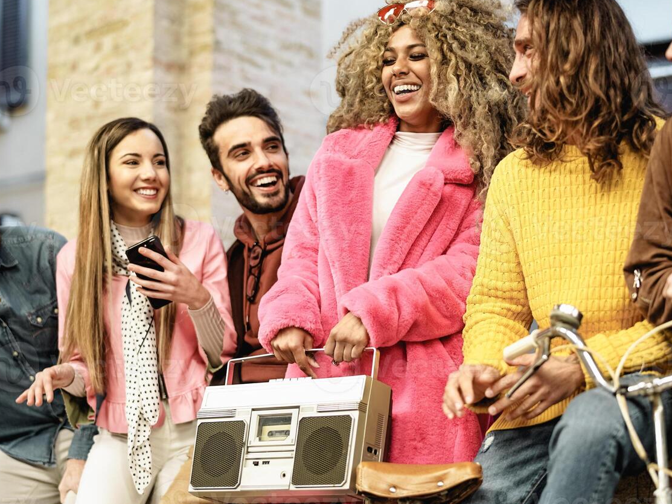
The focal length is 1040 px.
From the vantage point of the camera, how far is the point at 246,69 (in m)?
7.55

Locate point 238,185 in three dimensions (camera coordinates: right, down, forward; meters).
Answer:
(-0.36, -0.25, 3.84)

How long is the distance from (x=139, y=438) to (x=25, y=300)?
916 mm

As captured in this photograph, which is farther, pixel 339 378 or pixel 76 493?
pixel 76 493

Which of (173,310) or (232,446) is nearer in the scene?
(232,446)

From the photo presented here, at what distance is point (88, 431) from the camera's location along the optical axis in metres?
3.84

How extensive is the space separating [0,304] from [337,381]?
1804 mm

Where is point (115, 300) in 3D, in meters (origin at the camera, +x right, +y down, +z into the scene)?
(-0.80, 0.18, 3.81)

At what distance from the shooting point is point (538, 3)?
9.17 feet

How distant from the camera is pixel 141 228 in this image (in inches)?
156

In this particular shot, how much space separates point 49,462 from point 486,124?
210 cm

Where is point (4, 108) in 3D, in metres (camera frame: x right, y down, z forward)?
(-3.67, -1.59, 11.64)

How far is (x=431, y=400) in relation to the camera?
295 centimetres

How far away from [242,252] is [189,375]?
0.50 meters

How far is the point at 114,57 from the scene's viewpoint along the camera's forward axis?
7.47 metres

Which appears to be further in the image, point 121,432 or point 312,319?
point 121,432

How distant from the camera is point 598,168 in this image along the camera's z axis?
2.66 m

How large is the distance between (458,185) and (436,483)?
3.39 feet

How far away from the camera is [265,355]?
3.13 meters

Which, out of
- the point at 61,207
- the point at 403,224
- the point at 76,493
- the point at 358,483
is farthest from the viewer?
the point at 61,207

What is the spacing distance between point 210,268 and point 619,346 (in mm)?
1783

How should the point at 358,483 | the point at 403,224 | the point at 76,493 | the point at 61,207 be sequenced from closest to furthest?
the point at 358,483 → the point at 403,224 → the point at 76,493 → the point at 61,207

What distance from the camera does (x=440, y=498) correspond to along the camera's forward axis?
256 cm
